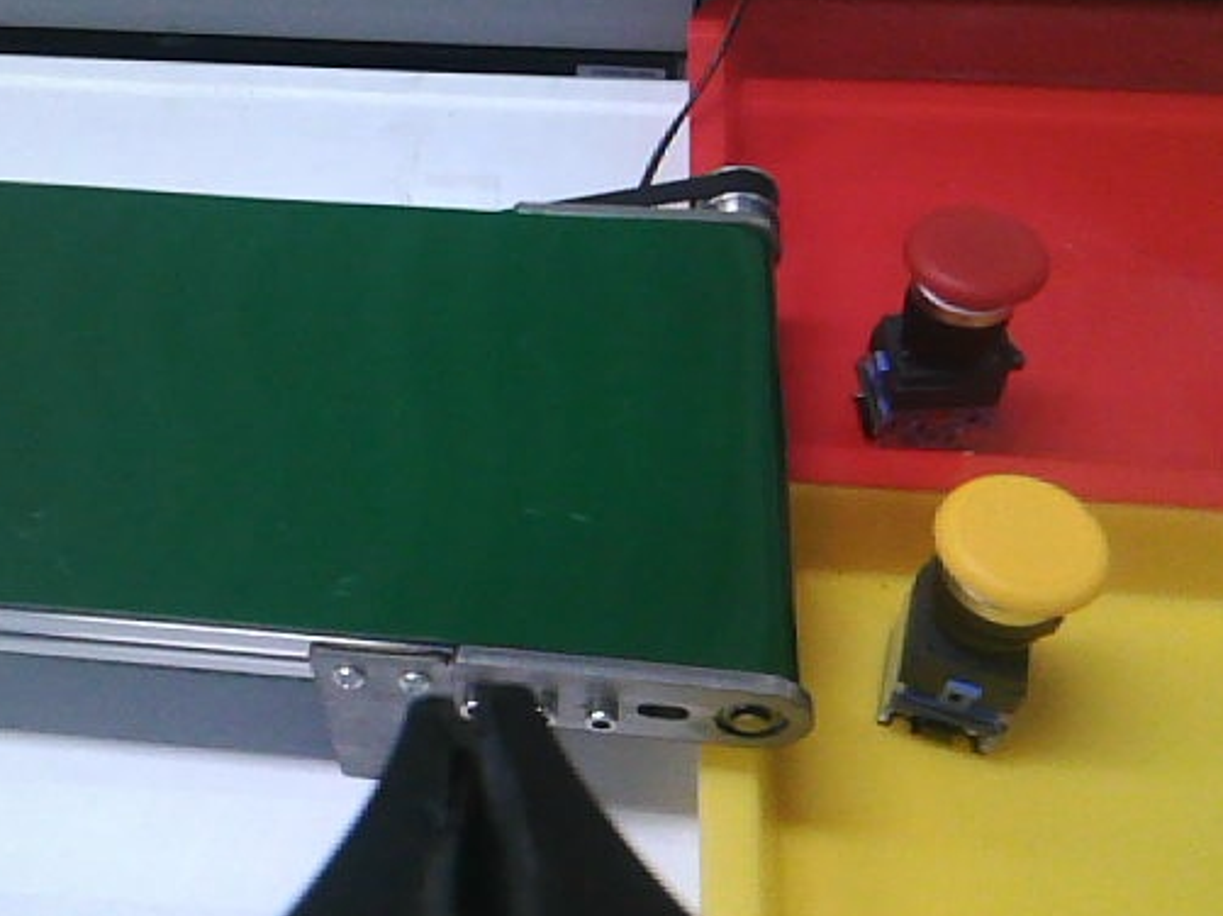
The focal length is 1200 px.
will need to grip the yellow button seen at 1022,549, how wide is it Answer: The yellow button seen at 1022,549: about 37 millimeters.
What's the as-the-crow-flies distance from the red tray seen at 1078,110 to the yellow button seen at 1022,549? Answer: Close to 294 millimeters.
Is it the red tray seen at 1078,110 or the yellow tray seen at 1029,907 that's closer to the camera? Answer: The yellow tray is in front.
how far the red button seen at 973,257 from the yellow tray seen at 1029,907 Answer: Looks like 170 millimeters.
